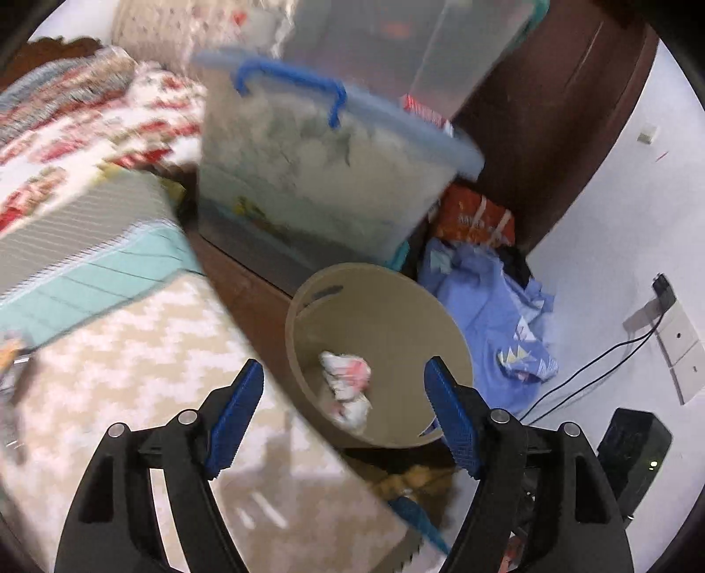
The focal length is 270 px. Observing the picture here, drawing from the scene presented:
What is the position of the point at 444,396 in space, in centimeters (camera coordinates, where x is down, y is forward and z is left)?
(3.7, 9.0, -3.6)

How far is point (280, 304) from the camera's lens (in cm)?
51.5

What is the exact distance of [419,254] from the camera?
0.788m

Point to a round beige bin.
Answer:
(445, 326)

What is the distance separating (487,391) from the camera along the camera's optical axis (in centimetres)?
50.4

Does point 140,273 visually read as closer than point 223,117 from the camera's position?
Yes

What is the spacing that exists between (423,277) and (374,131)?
0.452 m

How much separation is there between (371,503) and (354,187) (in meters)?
0.336

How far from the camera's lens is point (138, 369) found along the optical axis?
147mm

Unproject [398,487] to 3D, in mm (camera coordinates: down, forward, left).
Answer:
(630, 718, -173)

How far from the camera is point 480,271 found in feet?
2.162

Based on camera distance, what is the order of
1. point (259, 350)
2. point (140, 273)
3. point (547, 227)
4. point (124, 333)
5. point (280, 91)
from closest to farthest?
point (124, 333)
point (140, 273)
point (280, 91)
point (259, 350)
point (547, 227)

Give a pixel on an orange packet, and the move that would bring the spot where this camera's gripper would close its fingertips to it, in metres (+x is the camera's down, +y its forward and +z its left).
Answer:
(476, 216), offset (-0.339, 0.784, -0.499)

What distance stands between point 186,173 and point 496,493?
1.998ft

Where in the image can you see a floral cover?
(88, 132)

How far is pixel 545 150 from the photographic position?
74.9 cm

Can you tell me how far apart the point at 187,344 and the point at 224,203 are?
33.7 cm

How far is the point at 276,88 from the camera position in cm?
25.3

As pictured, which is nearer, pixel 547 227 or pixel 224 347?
pixel 224 347

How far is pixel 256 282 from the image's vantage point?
1.719 ft
